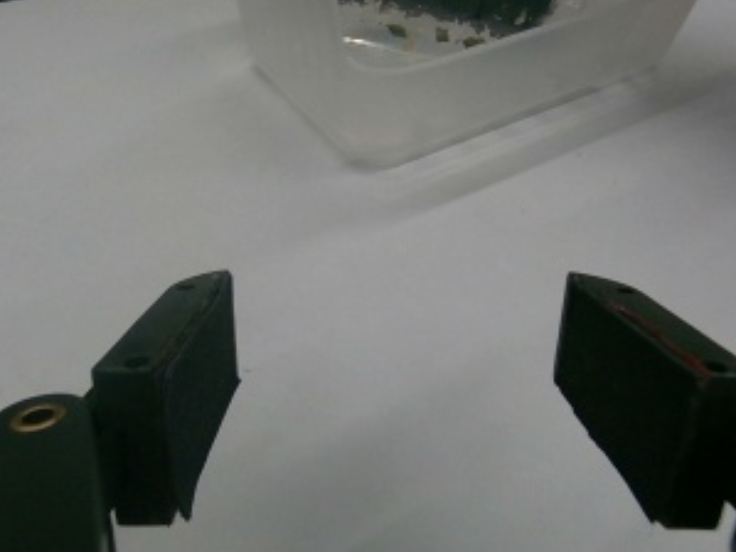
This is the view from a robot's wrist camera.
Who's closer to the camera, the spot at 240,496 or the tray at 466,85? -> The spot at 240,496.
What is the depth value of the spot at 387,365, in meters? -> 0.172 m.
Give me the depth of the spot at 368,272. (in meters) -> 0.198 m.
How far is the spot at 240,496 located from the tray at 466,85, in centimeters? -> 18.1 cm.
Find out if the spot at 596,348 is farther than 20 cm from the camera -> No.
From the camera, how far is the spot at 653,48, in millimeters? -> 289 mm.
